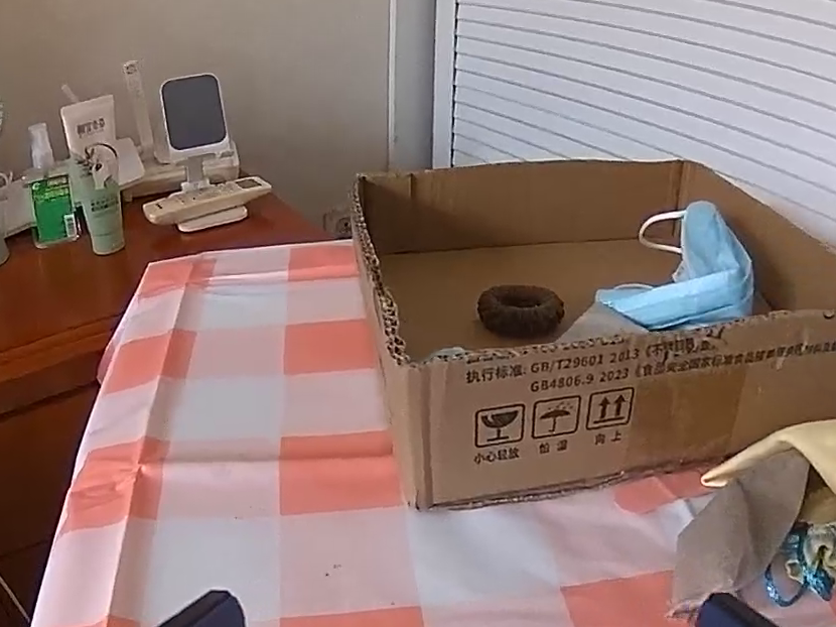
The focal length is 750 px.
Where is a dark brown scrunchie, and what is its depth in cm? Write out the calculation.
Pixel: (521, 311)
Endpoints: (476, 312), (564, 312)
Size in the image = 564 - 476 = 88 px
True size ~ 4.7 cm
Distance = focal length * true size / size in the image = 750 * 4.7 / 88 = 40.1 cm
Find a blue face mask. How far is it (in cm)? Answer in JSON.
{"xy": [692, 281], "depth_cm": 37.1}
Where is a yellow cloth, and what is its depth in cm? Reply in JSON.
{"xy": [810, 446], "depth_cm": 26.3}
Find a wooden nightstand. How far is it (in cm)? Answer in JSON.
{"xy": [7, 311], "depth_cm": 57.3}
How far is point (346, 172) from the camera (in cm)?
108.0
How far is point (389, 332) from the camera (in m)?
0.292
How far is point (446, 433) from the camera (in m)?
0.294
